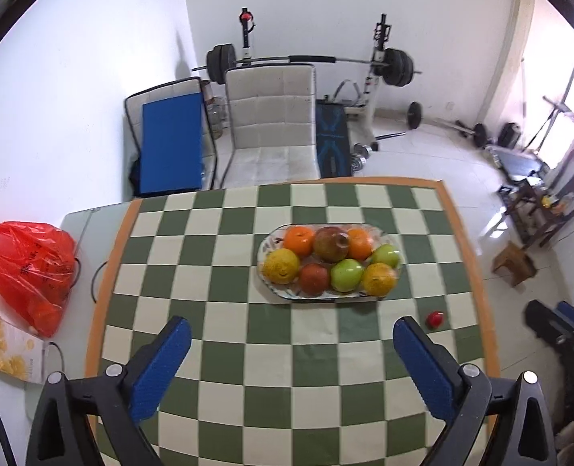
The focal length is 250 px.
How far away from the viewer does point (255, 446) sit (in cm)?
28.4

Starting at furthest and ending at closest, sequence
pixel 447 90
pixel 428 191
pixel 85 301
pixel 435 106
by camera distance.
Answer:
pixel 435 106 → pixel 447 90 → pixel 428 191 → pixel 85 301

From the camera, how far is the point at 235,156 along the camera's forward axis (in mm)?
1129

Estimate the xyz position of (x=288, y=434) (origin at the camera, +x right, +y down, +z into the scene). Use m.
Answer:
(0.001, 0.321, 0.297)

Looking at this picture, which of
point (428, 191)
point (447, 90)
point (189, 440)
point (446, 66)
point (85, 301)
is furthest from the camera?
point (447, 90)

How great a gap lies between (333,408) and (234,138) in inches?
44.83

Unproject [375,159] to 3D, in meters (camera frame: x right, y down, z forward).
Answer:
(0.678, -0.576, 1.767)

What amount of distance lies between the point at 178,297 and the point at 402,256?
18.19 inches

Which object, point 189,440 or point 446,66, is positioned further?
point 446,66

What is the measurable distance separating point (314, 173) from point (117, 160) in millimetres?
904

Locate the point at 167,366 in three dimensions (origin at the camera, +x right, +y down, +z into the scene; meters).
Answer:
(-0.049, 0.053, 0.080)

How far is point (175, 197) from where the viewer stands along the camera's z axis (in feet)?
1.92

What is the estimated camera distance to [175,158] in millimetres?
947

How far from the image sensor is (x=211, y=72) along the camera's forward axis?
138.0 cm

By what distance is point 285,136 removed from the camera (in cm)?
112.3

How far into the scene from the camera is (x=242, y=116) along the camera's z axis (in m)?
1.04

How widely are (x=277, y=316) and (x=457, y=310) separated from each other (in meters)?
0.37

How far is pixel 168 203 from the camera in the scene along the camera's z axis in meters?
0.58

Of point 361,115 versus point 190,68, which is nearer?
point 190,68

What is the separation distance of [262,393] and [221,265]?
0.838 ft

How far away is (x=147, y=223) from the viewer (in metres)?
0.54

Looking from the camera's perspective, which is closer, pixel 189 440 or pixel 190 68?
pixel 189 440

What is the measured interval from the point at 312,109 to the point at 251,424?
113.3 centimetres
